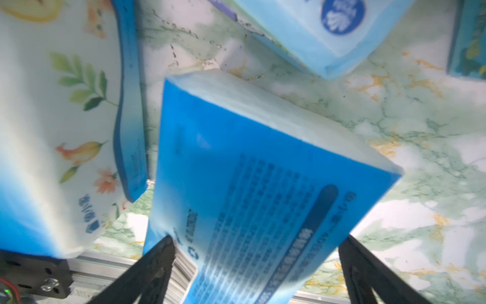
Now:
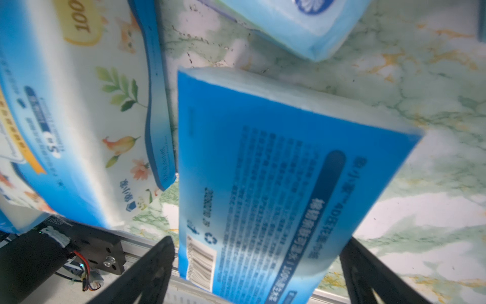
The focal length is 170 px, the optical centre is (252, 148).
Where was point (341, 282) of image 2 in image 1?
[316, 282]
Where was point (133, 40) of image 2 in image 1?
[104, 22]
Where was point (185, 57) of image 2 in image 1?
[167, 49]
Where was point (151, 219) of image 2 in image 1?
[111, 231]
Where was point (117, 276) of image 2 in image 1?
[61, 300]
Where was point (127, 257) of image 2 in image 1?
[75, 276]
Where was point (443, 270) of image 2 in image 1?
[398, 264]
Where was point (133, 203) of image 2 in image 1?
[95, 222]
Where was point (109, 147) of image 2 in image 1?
[66, 156]
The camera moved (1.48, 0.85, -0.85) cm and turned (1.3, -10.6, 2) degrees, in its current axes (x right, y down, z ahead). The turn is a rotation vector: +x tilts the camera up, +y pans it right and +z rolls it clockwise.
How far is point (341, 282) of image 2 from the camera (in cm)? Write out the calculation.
In image 1: (316, 282)
Lens distortion: small, but non-square pixels can throw off triangulation
Depth ≈ 17.9 cm
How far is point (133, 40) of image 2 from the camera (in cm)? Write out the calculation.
In image 1: (104, 22)
Lens distortion: small, but non-square pixels can throw off triangulation
Depth ≈ 9.2 cm
